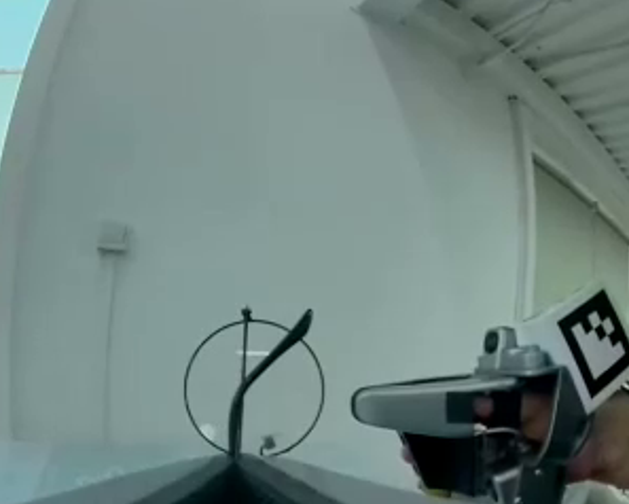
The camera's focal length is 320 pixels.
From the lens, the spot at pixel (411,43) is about 1478 millimeters away.
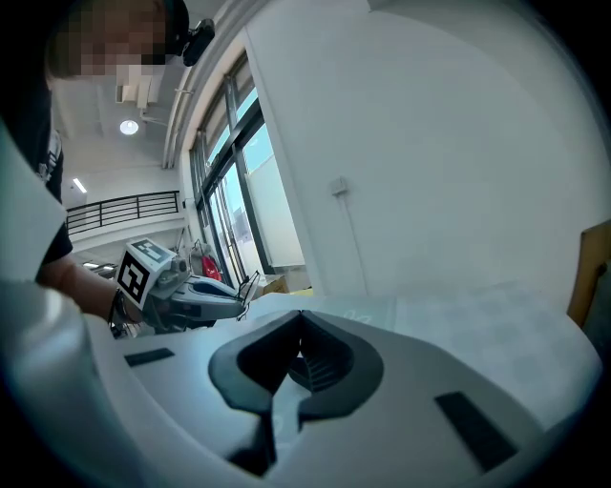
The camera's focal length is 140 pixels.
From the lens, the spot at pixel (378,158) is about 595 millimeters away.
